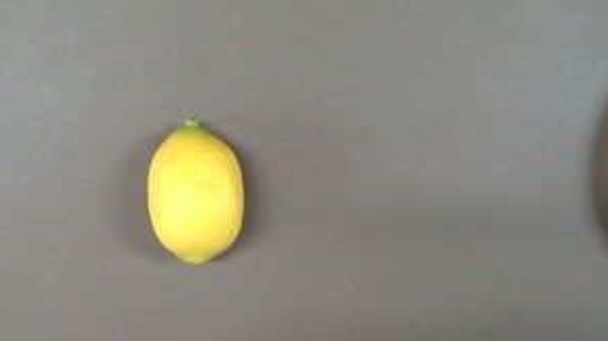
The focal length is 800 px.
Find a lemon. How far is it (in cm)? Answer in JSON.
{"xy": [197, 187], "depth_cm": 50.2}
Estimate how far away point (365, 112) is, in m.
0.551
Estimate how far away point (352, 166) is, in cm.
55.7
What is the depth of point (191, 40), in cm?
54.5
